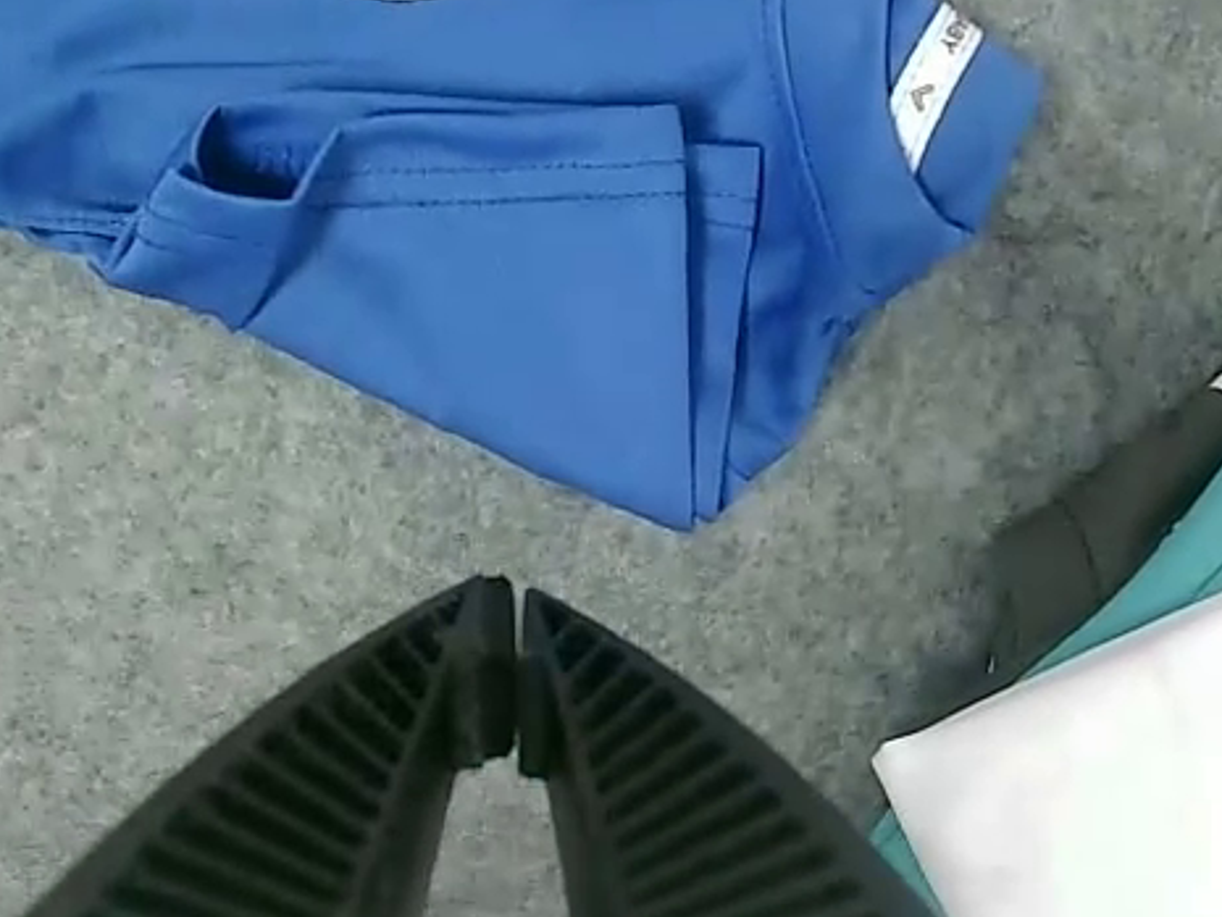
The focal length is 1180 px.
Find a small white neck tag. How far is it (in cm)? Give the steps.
Pixel: (931, 77)
Opposite edges: (898, 140), (958, 20)
Span in pixels = √((958 - 898)² + (140 - 20)²) = 134 px
Real span ≈ 2.7 cm
Distance from the camera = focal length × real span / span in pixels = 1180 × 2.7 / 134 = 23.8 cm
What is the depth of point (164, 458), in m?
0.257
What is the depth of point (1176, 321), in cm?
27.6
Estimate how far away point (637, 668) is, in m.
0.118
